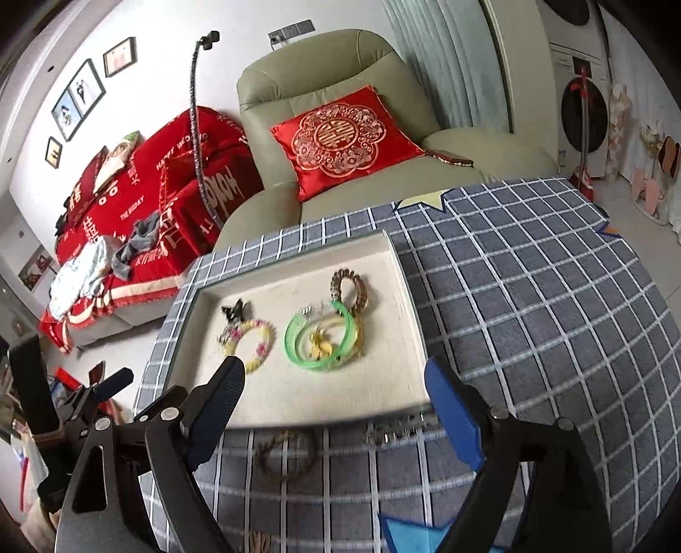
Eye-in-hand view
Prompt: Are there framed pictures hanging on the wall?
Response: Yes, several framed pictures hang on the wall at the left.

Prompt: which one is more distant pixel <479, 410> or the point @ <531, 297>
Reply in plain English.
Response: The farther one is the point @ <531, 297>.

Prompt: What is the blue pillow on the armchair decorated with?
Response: The pillow on the armchair is red, not blue, and it has an ornate round pale-gold design.

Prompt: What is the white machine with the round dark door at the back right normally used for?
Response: Washing or drying clothes

Prompt: Is pixel <545, 315> more than 8 cm from where the picture was taken? Reply YES or NO.
Response: YES

Prompt: What's the as-the-crow-flies distance from the shallow cream tray @ <387, 312> to the point @ <531, 297>? Reply in plain English.
Response: The distance is about 15.6 cm.

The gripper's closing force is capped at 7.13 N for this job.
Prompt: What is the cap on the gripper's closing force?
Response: 7.13 N

Prompt: how much further is the shallow cream tray @ <387, 312> than pixel <482, 326> from the cam
Reply in plain English.
Response: The shallow cream tray @ <387, 312> is 4.8 cm farther back.

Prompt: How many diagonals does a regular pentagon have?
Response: A regular pentagon has five diagonals.

